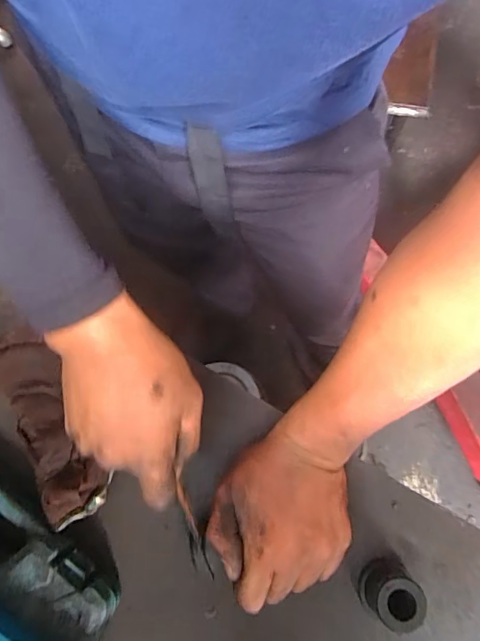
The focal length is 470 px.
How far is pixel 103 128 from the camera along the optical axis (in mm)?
475

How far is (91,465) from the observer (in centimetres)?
40.7

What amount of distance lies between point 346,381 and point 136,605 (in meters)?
0.27

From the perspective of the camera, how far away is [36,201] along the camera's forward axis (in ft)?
0.93

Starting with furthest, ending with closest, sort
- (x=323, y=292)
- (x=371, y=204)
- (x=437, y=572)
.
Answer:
1. (x=323, y=292)
2. (x=371, y=204)
3. (x=437, y=572)

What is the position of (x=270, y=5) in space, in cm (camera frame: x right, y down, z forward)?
(1.3, -13.8, 20.7)

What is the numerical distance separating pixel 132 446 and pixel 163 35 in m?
0.24

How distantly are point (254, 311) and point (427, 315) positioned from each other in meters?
1.03

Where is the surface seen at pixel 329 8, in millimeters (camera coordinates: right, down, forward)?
(40, -141, 215)

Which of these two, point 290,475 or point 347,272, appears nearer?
point 290,475

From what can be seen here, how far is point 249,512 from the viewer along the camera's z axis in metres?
0.37

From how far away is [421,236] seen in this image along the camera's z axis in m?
0.29

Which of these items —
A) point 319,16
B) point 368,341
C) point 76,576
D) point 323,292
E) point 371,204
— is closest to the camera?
point 319,16

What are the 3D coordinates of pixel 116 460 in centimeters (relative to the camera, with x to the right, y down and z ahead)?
(-8.3, 9.4, 31.7)

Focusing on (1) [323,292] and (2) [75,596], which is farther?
(1) [323,292]

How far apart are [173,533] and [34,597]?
11.6 centimetres

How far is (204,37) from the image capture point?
0.23 m

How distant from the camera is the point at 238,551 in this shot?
14.23 inches

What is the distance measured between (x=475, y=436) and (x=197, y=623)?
85.2 cm

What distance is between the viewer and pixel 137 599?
1.327ft

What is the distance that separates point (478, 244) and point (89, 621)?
1.204 feet

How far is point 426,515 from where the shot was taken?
1.400 ft

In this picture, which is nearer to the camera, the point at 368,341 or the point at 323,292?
the point at 368,341
